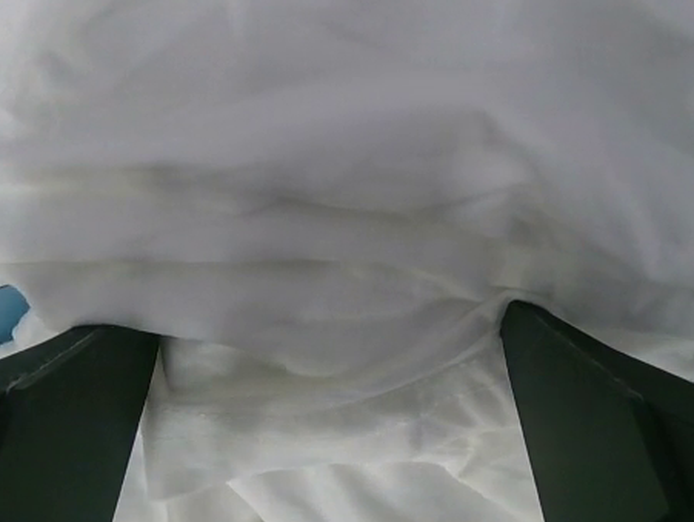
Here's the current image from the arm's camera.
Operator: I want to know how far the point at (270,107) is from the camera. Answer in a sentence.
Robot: In this image, the depth of the point at (270,107) is roughly 4.8 in.
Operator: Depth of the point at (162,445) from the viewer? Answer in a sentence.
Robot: The distance from the camera to the point at (162,445) comes out to 5.7 in.
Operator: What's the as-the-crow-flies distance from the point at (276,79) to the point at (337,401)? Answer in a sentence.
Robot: The point at (337,401) lies at a distance from the point at (276,79) of about 2.9 in.
